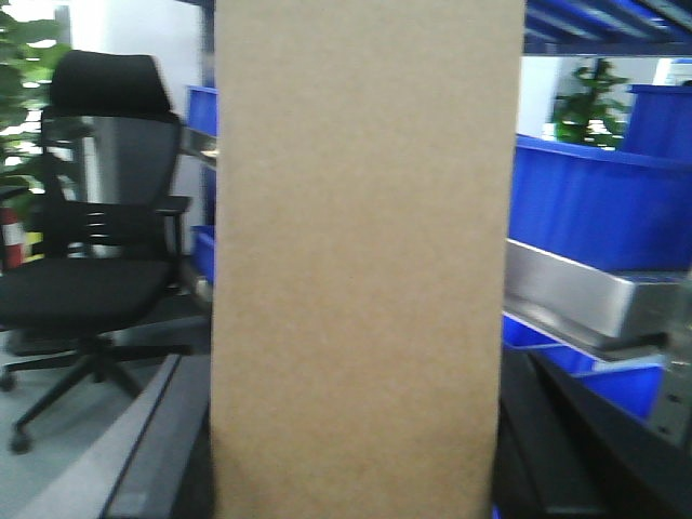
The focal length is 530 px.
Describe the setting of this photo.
It is an indoor workspace with a grey floor, an office chair, plants and metal racks of blue bins.

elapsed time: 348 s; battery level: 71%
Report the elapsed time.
The elapsed time is 348 s.

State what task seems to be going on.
A gripper seems to be holding or handling a plain tan object near racks of blue bins.

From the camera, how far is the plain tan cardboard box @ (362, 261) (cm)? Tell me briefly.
9 centimeters or so.

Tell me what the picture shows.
A plain tan, cardboard-like object fills the middle of the view between dark gripper parts, with a black office chair on the left and blue bins on metal racks behind it.

